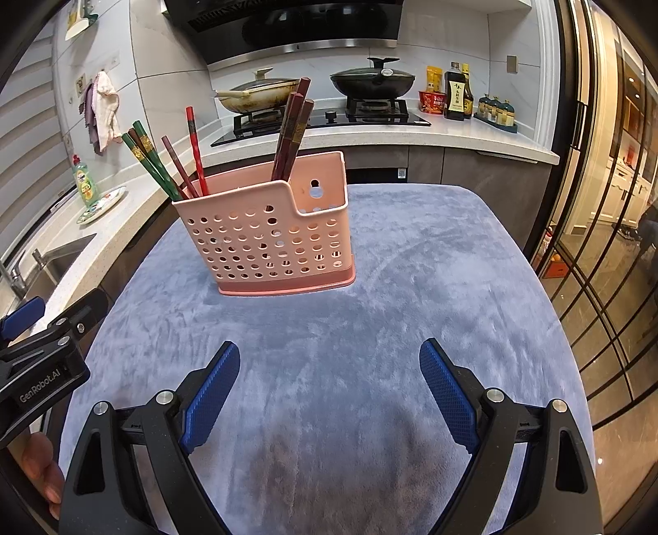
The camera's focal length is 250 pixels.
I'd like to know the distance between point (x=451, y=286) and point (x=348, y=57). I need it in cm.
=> 119.5
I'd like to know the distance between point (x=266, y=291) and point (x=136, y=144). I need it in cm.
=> 23.7
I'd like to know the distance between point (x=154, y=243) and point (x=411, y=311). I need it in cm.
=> 59.8
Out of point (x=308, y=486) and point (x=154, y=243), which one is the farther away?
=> point (x=154, y=243)
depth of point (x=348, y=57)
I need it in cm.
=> 86.8
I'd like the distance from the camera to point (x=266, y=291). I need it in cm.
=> 31.4
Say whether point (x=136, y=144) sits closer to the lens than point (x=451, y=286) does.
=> Yes.
